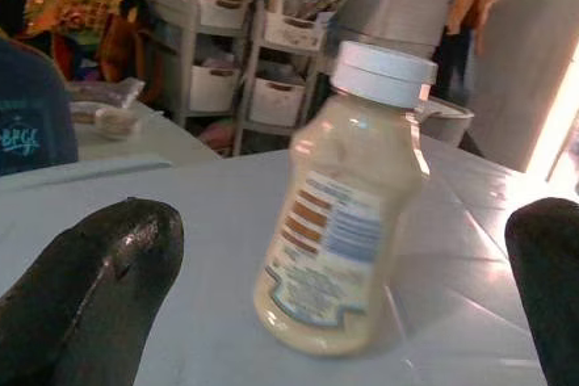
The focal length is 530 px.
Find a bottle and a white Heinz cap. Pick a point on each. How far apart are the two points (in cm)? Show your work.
Bottle: pixel (357, 166), depth ≈ 20.9 cm
White Heinz cap: pixel (387, 76), depth ≈ 20.3 cm
Difference in the image plane ≈ 3.6 cm
Depth difference = 20.9 - 20.3 = 0.6 cm
Total distance = √(difference in the image plane² + depth difference²) = √(3.6² + 0.6²) = 3.6 cm
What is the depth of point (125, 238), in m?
0.079
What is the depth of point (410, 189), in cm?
21.5
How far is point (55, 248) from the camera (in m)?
0.072
